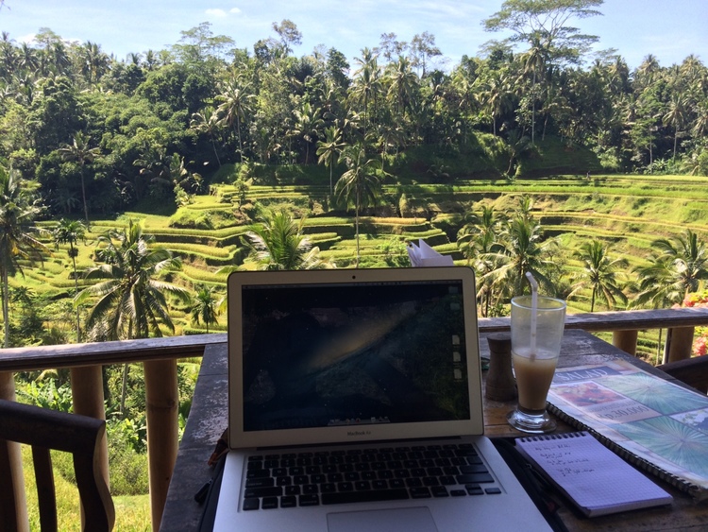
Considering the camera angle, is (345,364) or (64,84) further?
(64,84)

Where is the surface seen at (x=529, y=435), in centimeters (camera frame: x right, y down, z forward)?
(25, 25, 79)

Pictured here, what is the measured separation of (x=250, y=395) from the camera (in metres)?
0.71

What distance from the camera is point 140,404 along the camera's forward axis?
14359 mm

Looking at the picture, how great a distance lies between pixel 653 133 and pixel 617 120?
1.45 meters

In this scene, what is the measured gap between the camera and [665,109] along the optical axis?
811 inches

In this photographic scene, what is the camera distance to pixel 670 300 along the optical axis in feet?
47.1

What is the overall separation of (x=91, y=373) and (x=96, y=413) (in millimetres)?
94

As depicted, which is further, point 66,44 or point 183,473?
point 66,44

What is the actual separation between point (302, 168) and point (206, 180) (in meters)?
3.99

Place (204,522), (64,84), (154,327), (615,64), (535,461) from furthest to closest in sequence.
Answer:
(615,64), (64,84), (154,327), (535,461), (204,522)

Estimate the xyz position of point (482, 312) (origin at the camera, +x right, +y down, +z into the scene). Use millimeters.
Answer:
(3947, 1417, 16531)

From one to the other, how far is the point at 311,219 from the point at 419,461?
21281mm

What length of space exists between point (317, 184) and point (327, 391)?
22356 millimetres

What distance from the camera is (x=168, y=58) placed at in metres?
22.1

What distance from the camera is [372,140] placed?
22.6 meters

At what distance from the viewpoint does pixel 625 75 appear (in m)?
22.5

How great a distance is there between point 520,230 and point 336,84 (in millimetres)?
11222

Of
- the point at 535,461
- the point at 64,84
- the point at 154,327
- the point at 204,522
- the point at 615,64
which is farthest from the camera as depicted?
the point at 615,64

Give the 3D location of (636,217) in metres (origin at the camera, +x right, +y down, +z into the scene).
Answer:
(10.93, -1.86, 20.86)

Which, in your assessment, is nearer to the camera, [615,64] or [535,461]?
[535,461]

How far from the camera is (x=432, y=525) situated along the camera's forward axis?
22.0 inches

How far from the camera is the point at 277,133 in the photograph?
874 inches
